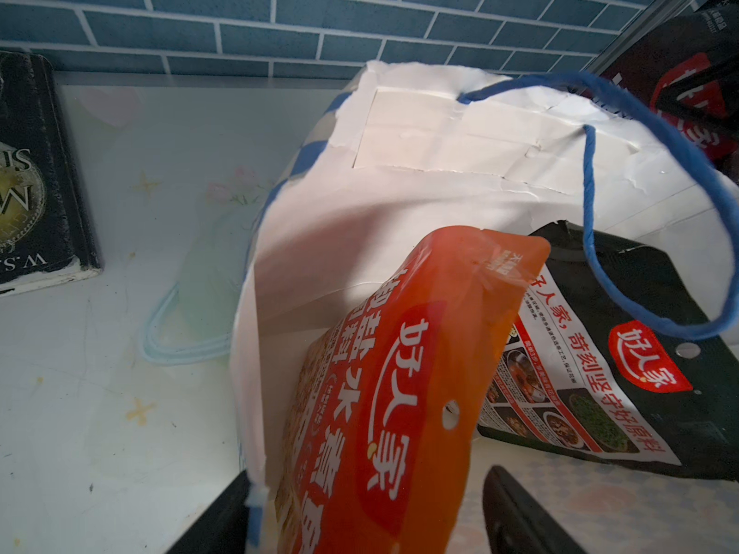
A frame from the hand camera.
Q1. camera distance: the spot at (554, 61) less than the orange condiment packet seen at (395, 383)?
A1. no

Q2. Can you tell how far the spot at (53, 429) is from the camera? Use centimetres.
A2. 25 centimetres

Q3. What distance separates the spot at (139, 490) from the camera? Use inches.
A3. 10 inches

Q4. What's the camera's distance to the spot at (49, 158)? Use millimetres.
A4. 296 millimetres

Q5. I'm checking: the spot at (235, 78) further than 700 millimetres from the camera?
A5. no

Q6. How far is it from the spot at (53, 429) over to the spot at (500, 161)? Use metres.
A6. 0.39 metres

